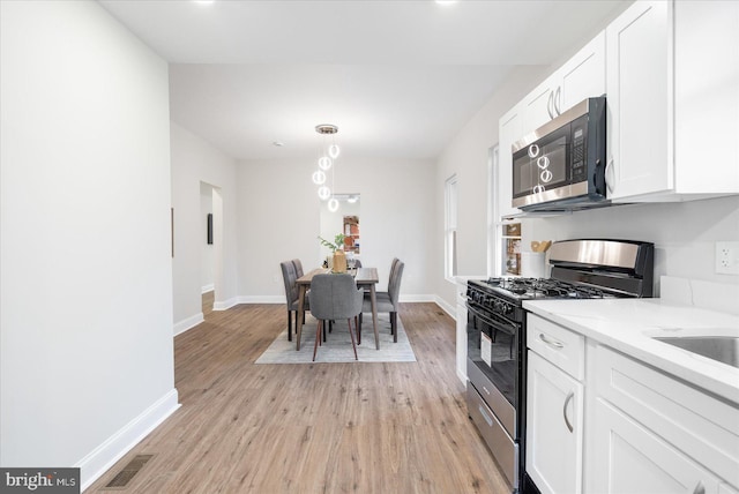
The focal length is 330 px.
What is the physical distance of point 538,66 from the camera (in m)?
2.62

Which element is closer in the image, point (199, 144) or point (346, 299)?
point (346, 299)

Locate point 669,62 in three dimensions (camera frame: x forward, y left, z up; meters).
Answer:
(1.16, -1.04, 0.64)

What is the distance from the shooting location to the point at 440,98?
3598mm

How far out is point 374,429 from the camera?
2.12 metres

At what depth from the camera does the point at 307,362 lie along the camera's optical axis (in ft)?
10.7

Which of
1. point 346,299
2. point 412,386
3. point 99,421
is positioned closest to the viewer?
point 99,421

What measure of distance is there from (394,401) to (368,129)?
3501 mm

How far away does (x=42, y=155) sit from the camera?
1452 millimetres

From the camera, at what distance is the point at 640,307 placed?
54.9 inches

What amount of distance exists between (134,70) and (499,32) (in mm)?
2272

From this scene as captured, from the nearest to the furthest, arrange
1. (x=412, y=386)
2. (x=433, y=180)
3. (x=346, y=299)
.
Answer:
1. (x=412, y=386)
2. (x=346, y=299)
3. (x=433, y=180)

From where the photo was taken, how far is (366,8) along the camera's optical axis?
72.7 inches

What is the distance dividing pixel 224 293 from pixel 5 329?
4718 millimetres

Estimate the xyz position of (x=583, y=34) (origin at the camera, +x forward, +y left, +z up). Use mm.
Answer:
(2098, -1348, 1341)

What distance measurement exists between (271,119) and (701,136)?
13.2 ft

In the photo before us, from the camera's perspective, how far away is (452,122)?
4.36 meters

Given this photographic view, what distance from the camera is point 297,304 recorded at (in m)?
3.87

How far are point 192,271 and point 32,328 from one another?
3.43 meters

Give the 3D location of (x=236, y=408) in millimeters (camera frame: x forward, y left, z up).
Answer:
(2412, 965, -1166)

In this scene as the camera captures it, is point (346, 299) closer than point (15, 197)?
No

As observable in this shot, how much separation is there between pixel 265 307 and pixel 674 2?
5923 millimetres

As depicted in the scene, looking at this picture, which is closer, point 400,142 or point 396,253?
point 400,142
